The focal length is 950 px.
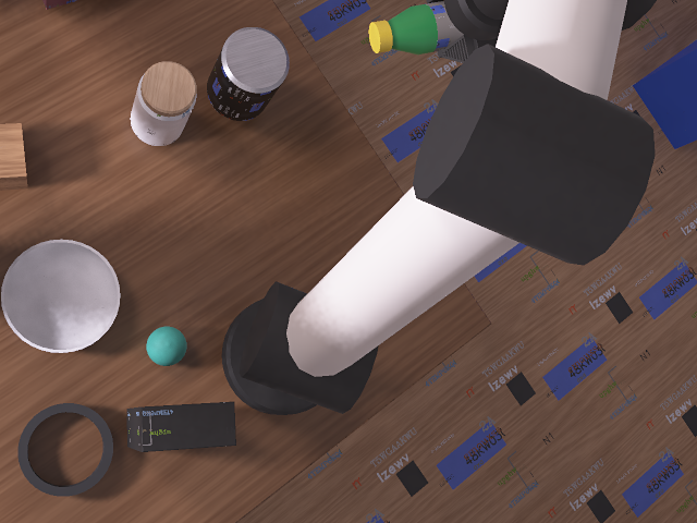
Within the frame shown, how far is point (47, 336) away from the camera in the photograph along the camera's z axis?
1.01 metres

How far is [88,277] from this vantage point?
1032mm

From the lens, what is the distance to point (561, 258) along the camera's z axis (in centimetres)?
60.3

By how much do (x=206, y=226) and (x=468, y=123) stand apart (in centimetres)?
58.9

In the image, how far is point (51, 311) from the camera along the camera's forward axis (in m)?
1.02

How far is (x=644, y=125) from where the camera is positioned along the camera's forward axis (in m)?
0.57

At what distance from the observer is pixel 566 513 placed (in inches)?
83.22

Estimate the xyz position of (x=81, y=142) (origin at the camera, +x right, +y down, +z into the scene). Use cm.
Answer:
(-29.7, -13.2, 105.8)

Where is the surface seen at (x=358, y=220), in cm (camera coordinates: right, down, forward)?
(1.2, -4.9, 114.1)

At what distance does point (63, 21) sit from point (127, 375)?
404 mm

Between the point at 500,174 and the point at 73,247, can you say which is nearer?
the point at 500,174

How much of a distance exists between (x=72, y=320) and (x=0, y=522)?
21.7 centimetres

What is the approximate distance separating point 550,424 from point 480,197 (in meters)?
1.68

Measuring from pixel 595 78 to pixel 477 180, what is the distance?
111mm

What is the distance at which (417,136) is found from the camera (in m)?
2.15

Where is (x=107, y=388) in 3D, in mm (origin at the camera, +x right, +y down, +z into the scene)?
(-260, 136, 1026)

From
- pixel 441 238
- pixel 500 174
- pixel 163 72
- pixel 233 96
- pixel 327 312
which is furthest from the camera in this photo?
pixel 233 96

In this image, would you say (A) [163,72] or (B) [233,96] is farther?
(B) [233,96]

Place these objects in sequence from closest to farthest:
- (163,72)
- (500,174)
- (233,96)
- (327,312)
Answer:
(500,174)
(327,312)
(163,72)
(233,96)

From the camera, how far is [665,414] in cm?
222.7

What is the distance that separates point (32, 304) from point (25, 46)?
0.29 m

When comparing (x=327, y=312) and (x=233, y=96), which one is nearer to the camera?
(x=327, y=312)

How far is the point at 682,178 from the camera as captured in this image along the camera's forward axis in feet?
7.69
